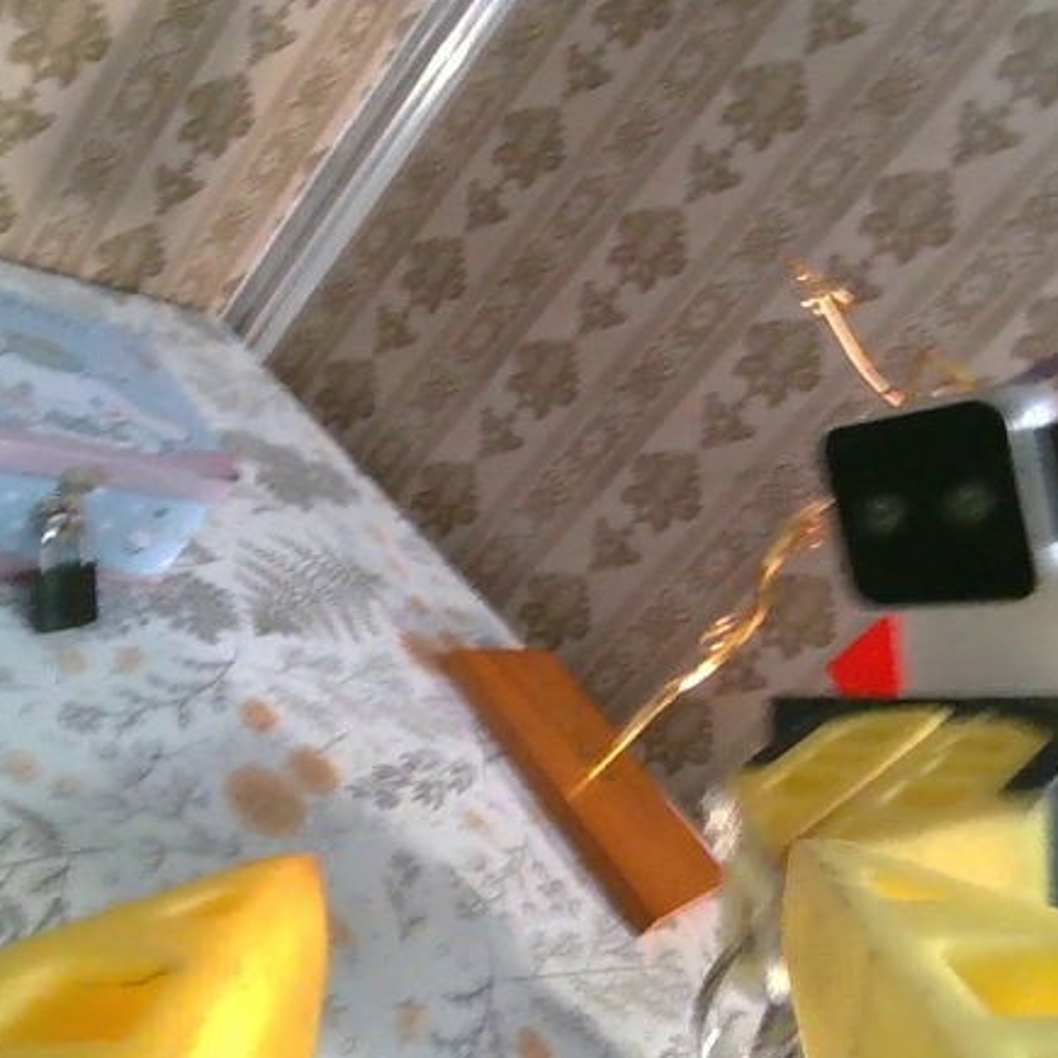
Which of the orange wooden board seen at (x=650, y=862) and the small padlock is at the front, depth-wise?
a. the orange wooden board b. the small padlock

b

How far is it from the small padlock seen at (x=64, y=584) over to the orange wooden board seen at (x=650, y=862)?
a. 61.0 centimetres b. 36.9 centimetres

b

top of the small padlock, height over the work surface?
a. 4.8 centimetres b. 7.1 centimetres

a

